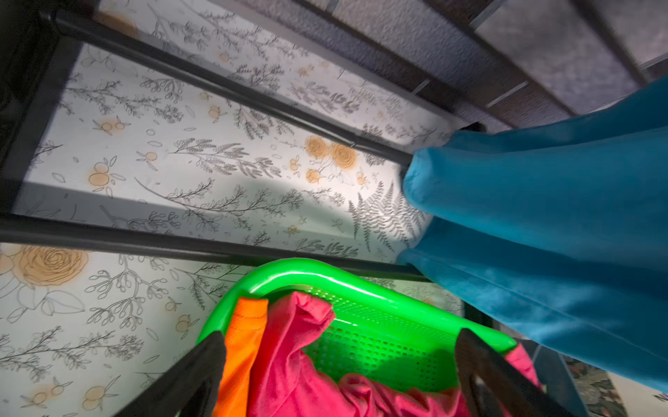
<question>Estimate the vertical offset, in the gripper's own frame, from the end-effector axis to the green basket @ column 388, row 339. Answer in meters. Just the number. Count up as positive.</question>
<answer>-0.194</answer>
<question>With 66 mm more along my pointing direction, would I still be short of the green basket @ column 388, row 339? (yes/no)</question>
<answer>Yes</answer>
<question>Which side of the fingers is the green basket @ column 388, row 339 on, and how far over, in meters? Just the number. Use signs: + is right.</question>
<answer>0.066</answer>
